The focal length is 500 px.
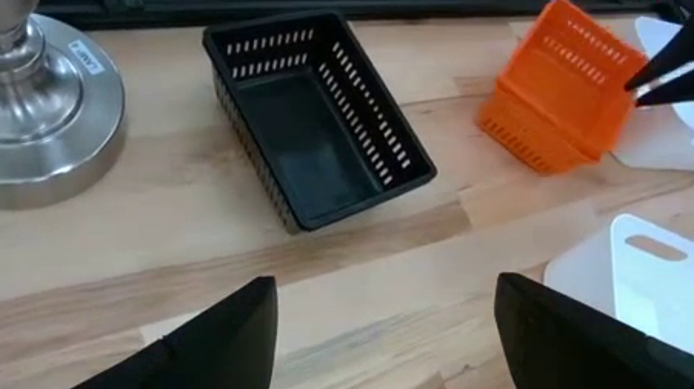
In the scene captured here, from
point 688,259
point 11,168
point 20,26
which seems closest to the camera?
point 20,26

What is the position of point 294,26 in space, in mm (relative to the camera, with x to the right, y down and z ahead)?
(-40, -127, 381)

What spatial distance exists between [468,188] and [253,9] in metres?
0.241

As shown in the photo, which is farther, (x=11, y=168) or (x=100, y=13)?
(x=100, y=13)

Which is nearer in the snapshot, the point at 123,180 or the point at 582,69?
the point at 123,180

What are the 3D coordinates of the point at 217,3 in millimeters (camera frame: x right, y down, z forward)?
(-106, -156, 411)

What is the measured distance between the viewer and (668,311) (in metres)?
0.427

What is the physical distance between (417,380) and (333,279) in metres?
0.094

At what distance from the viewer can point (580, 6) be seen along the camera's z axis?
2.019ft

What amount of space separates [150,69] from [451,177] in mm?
262

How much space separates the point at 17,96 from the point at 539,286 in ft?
0.970

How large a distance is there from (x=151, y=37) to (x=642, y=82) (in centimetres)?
41.5

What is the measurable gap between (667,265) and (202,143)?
38.8cm

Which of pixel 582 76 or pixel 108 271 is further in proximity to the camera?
pixel 582 76

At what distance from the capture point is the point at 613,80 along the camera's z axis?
527 millimetres

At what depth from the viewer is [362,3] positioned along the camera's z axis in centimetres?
47.5

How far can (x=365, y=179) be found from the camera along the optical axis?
40.0 centimetres

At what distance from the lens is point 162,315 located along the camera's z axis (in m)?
0.306

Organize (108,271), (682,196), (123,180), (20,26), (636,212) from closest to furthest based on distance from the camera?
1. (20,26)
2. (108,271)
3. (123,180)
4. (636,212)
5. (682,196)

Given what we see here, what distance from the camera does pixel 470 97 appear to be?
19.47 inches

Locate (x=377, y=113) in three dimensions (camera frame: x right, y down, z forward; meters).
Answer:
(0.023, -0.061, 0.379)

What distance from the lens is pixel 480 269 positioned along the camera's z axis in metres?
0.412

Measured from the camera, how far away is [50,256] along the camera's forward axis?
0.296 m
